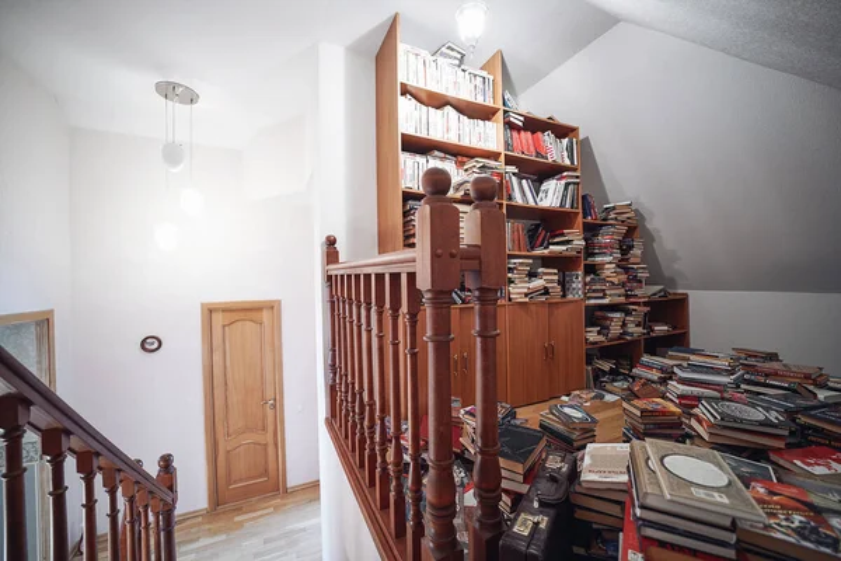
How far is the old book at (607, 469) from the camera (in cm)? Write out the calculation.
Endpoints: (580, 466), (628, 466)
True size ~ 13.2 cm
Size in pixels = 628 - 580 = 48 px
Focal length ~ 320 px
Distance from the camera = focal length * true size / size in pixels = 320 * 13.2 / 48 = 88.0 cm
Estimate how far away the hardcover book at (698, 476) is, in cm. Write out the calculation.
Endpoints: (645, 439), (766, 520)
True size ~ 28.2 cm
Size in pixels = sqrt((766 - 645)**2 + (520 - 439)**2) = 146 px
Distance from the camera = focal length * true size / size in pixels = 320 * 28.2 / 146 = 61.8 cm
